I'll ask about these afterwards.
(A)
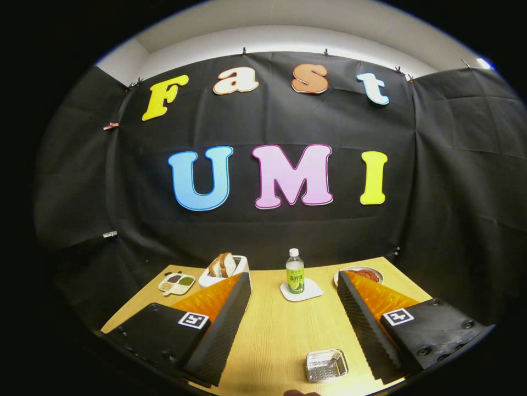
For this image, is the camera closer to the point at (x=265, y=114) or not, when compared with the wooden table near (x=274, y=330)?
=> no
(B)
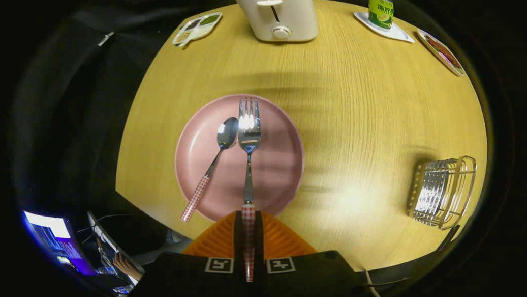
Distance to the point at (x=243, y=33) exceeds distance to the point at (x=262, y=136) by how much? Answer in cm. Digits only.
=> 6.8
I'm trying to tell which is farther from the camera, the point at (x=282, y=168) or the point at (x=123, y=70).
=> point at (x=123, y=70)
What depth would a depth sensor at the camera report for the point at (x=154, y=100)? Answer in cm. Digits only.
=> 33.2
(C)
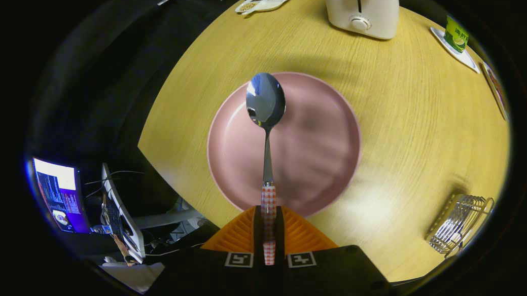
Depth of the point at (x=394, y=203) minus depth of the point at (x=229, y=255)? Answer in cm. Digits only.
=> 8.5
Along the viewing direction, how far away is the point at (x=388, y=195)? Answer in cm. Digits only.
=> 15.5
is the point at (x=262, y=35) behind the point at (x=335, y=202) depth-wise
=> yes
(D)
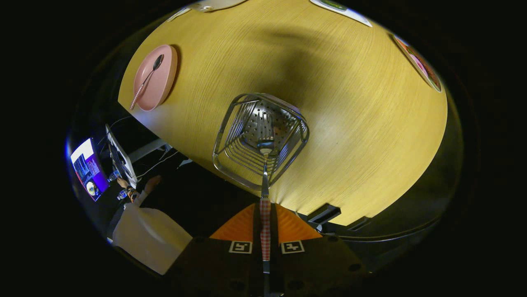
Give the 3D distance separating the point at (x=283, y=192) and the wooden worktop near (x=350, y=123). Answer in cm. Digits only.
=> 19.9
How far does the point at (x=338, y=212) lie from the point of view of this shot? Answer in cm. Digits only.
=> 25.5
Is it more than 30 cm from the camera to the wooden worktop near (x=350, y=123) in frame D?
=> no
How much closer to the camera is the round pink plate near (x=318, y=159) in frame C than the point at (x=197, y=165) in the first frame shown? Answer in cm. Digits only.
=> 60.5
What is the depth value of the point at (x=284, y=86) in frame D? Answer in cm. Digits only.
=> 17.3
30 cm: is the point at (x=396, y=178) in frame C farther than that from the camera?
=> no
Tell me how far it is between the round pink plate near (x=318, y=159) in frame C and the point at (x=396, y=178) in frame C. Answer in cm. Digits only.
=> 10.8
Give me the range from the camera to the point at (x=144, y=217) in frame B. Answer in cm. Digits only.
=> 73.3
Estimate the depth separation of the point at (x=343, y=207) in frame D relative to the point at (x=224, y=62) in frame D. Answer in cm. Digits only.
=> 10.3
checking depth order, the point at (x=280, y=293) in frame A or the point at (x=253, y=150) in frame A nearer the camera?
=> point at (x=280, y=293) in frame A
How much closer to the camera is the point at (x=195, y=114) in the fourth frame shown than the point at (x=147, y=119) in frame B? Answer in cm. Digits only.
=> 10.2
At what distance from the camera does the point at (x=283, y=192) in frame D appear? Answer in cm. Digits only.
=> 27.2
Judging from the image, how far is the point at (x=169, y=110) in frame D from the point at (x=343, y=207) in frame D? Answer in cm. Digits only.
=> 48.7
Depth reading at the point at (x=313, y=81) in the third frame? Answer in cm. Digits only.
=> 19.1
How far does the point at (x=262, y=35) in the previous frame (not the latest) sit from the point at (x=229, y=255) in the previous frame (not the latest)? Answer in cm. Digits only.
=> 38.8
